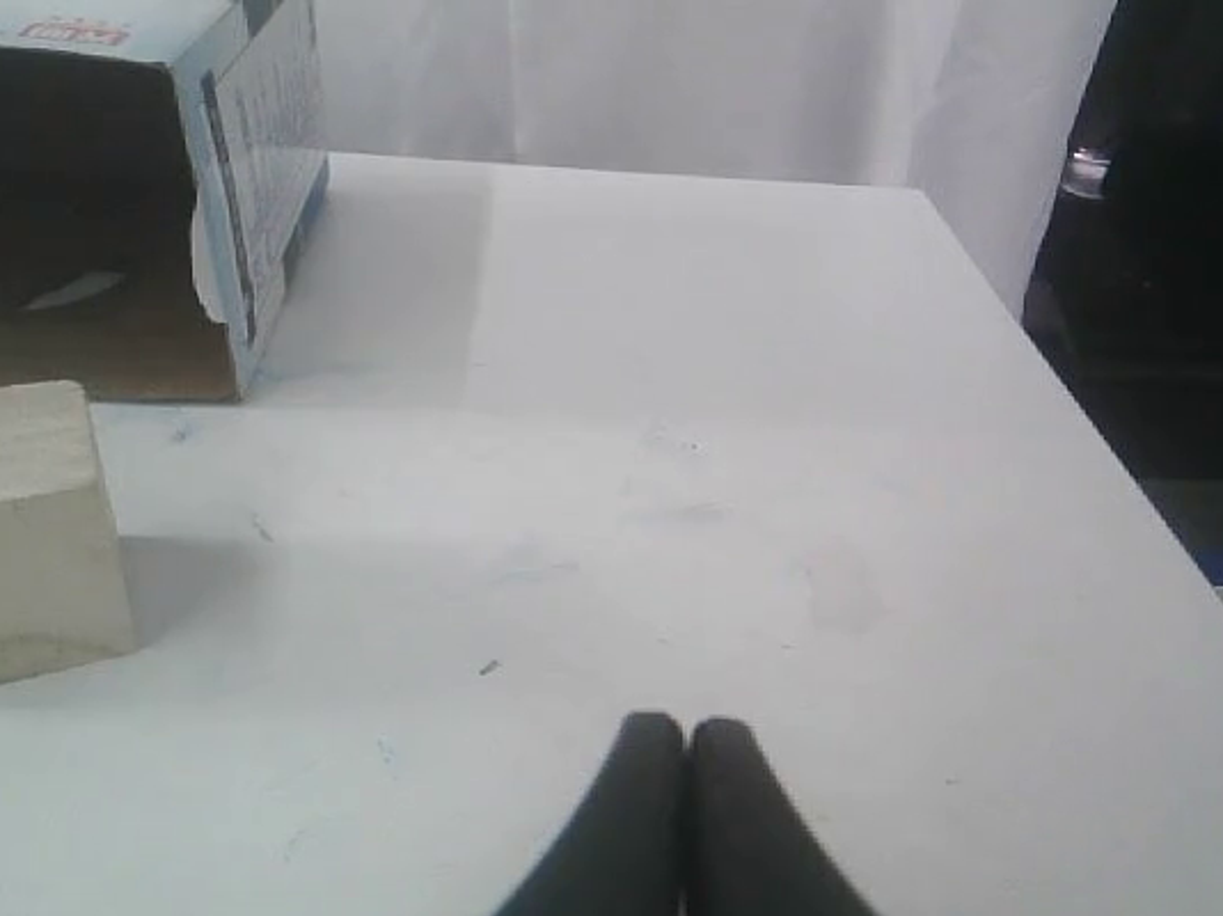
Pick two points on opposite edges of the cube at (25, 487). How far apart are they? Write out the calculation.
Real size ≈ 8.4 cm
Edge pixels: (13, 387), (47, 671)
Size in pixels = sqrt((47 - 13)^2 + (671 - 387)^2) = 286 px
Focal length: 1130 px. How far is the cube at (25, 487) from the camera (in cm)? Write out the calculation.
Depth = focal length * real size / size in pixels = 1130 * 8.4 / 286 = 33.2 cm
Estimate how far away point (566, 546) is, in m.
0.400
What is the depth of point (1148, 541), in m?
0.438
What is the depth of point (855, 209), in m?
0.687
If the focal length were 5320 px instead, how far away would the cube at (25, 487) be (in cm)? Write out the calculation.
Depth = focal length * real size / size in pixels = 5320 * 8.4 / 286 = 156.3 cm
